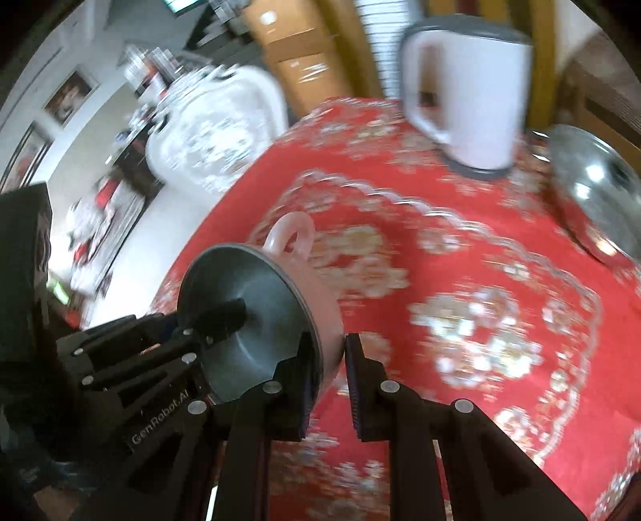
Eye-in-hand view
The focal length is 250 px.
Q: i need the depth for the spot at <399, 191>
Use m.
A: approx. 0.35 m
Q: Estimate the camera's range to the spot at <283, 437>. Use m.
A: approx. 0.06 m
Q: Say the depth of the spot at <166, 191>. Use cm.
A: approx. 248 cm
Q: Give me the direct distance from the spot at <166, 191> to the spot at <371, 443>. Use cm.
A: approx. 329 cm
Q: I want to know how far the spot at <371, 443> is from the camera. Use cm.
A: approx. 23 cm
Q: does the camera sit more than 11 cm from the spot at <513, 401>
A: yep
